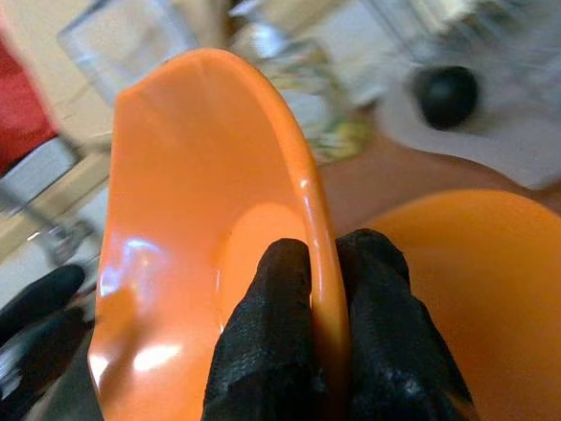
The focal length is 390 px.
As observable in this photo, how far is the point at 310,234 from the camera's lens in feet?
0.24

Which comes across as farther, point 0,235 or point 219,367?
point 0,235

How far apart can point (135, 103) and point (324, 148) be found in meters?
0.27

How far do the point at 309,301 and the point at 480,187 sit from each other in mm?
229

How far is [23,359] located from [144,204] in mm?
97

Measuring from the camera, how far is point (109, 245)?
21.9 centimetres

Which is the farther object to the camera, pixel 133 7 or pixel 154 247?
pixel 133 7

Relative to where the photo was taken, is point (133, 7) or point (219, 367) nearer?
point (219, 367)

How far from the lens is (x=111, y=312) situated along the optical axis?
219 millimetres

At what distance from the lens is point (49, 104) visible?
537 mm

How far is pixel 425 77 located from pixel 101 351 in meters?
0.28

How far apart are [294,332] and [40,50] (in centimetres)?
59.0

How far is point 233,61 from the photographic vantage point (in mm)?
109

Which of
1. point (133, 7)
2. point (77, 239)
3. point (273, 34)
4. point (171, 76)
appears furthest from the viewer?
point (77, 239)

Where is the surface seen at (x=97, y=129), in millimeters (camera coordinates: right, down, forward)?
(-258, -114, 547)

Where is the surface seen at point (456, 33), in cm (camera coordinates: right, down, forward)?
(16.8, -16.9, 36.4)

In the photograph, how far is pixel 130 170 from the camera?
0.657ft

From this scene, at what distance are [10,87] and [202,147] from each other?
21.40 inches

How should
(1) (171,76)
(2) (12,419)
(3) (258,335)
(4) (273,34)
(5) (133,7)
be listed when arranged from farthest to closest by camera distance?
(5) (133,7) > (4) (273,34) > (2) (12,419) > (1) (171,76) > (3) (258,335)

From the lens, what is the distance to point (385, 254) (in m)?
0.08

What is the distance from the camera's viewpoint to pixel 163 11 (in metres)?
0.44

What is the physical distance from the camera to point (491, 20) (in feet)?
1.16

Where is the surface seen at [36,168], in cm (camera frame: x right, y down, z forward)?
(-39.1, -6.8, 62.3)
